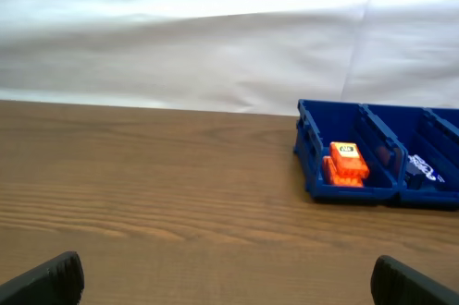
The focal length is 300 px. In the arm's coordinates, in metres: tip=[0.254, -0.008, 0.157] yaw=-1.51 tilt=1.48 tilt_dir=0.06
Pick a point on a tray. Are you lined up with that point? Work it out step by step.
Tray: at (394, 184)
Spot straight below the gripper: below the picture
Offset right in the picture ≈ 0.208 m
Offset up in the picture ≈ 0.234 m
Picture right, in the arm's axes = (cos(yaw), sin(yaw)) = (cos(-1.51), sin(-1.51)) = (0.061, -0.998)
Picture up, in the arm's axes = (-sin(yaw), cos(yaw)) = (0.998, 0.061)
Move = offset right × picture right + offset up × picture up = 0.208 × (0.061, -0.998) + 0.234 × (0.998, 0.061) = (0.246, -0.193) m
New position = tip + move = (0.254, -0.008) + (0.246, -0.193) = (0.500, -0.201) m
Distance to move = √(0.246² + (-0.193)²) = 0.313 m
Lined up (within 0.02 m)? 0.313 ≥ 0.02, so no
